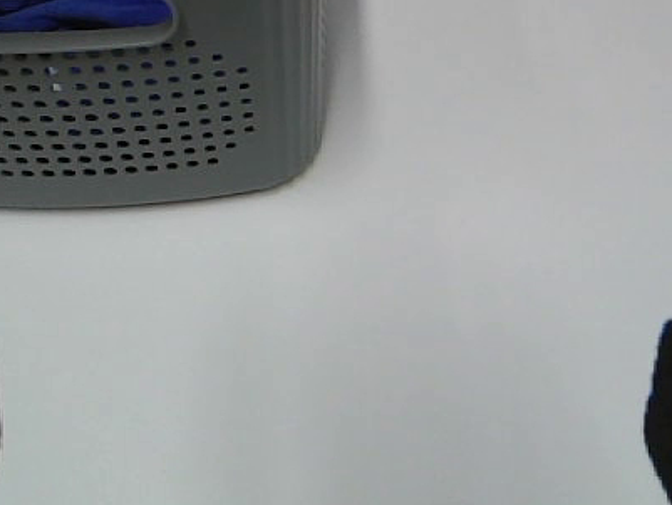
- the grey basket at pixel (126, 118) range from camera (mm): 381
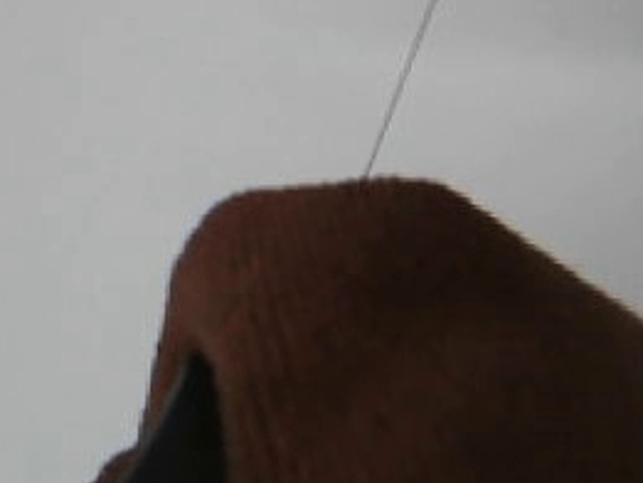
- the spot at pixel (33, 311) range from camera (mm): 845
